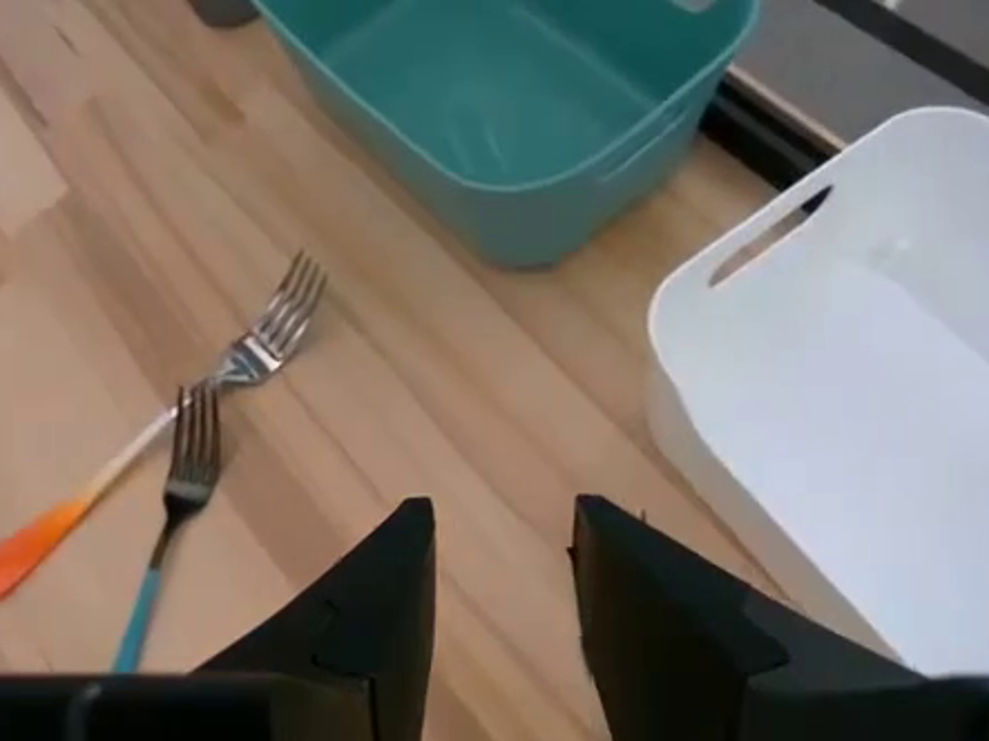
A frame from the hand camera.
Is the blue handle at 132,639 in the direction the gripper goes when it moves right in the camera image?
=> No.
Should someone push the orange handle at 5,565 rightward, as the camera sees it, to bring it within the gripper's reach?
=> Yes.
